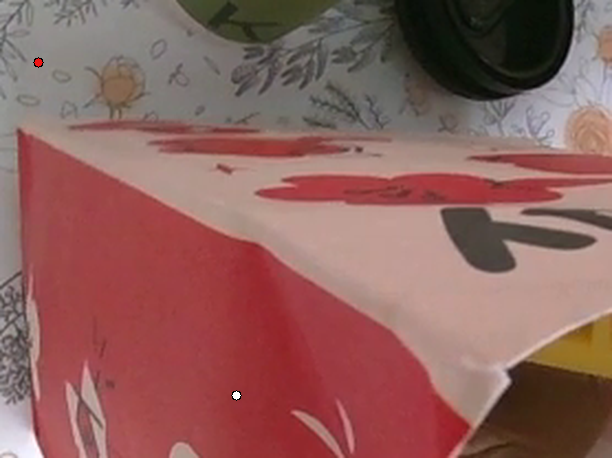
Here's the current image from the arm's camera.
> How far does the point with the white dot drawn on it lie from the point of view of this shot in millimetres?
approximately 122 mm
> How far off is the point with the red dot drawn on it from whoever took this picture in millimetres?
approximately 332 mm
